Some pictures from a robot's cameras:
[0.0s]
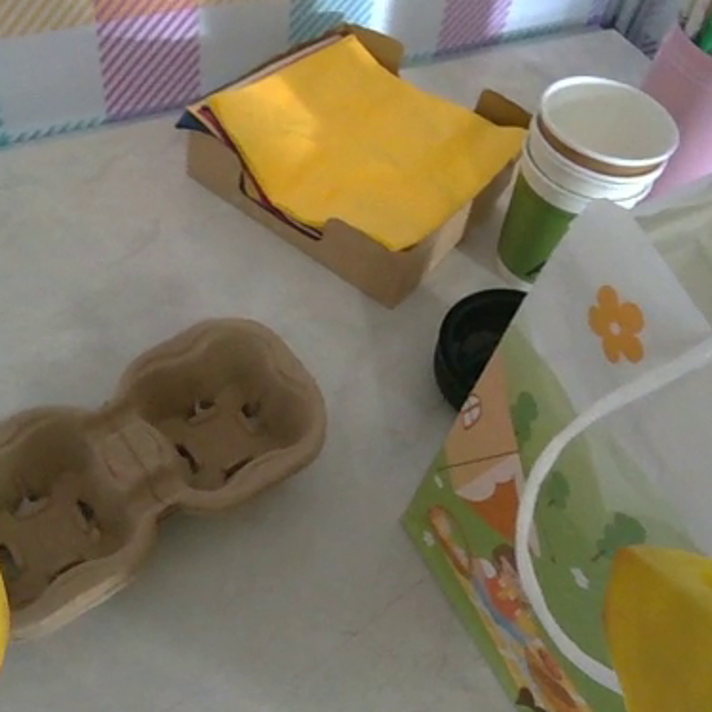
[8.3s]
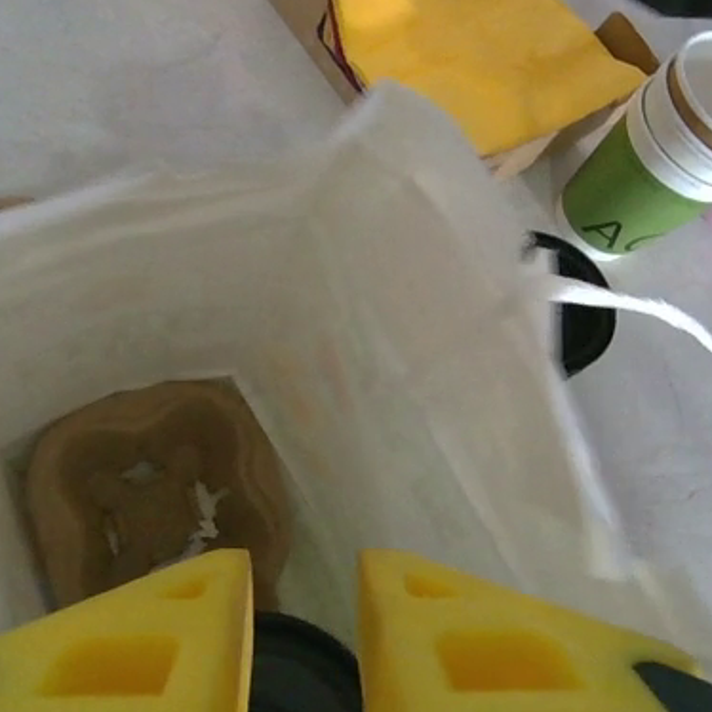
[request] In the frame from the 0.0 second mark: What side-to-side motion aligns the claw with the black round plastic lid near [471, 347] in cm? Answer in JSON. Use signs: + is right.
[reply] {"right_cm": 11.2}
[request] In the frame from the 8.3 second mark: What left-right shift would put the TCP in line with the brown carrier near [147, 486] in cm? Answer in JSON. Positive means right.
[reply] {"right_cm": -6.9}
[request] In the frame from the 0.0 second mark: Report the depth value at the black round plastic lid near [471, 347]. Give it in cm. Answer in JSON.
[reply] {"result_cm": 48.2}
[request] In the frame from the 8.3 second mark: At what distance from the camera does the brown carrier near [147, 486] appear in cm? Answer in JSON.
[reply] {"result_cm": 34.1}
